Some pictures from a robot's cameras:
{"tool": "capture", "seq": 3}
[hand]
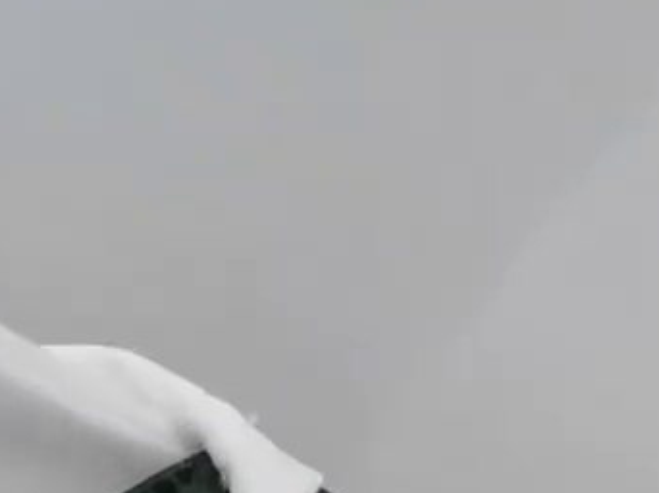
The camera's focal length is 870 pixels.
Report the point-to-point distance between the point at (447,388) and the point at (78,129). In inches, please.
7
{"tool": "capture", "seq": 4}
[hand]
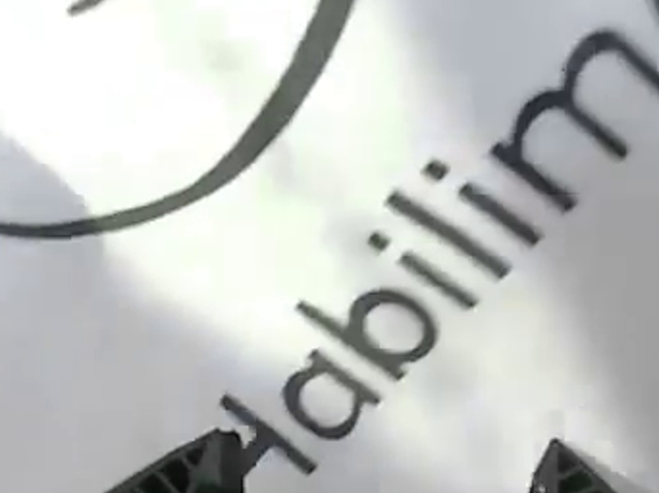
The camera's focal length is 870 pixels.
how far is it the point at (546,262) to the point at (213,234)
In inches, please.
2
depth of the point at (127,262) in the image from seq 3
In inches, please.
13
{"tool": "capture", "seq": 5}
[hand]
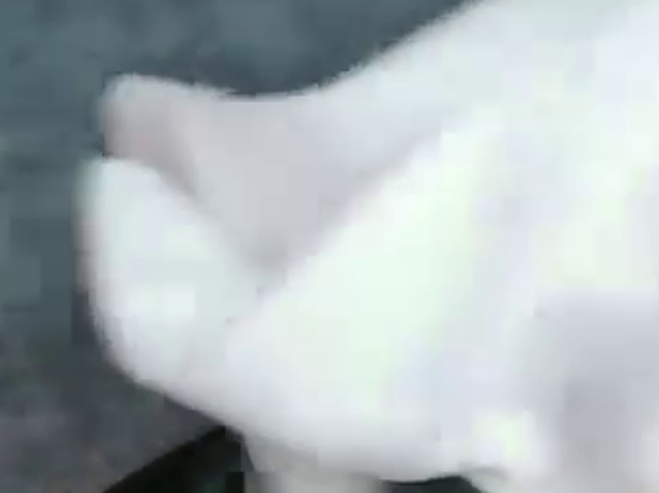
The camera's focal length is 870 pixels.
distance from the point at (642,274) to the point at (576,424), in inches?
1
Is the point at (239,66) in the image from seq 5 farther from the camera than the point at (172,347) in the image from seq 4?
No
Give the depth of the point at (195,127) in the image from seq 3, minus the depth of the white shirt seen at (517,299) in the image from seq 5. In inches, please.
9
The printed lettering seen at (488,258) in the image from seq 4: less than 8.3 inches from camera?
Yes
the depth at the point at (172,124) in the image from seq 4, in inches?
5
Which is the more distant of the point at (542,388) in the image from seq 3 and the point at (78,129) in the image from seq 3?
point at (78,129) in the image from seq 3
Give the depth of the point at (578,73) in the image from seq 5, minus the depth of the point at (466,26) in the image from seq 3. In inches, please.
-9
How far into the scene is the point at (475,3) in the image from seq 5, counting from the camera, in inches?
3
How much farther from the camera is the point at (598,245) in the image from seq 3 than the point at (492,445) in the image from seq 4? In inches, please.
6
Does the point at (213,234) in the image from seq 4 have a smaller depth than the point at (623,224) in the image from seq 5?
No
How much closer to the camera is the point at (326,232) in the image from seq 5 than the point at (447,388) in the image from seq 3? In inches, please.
8
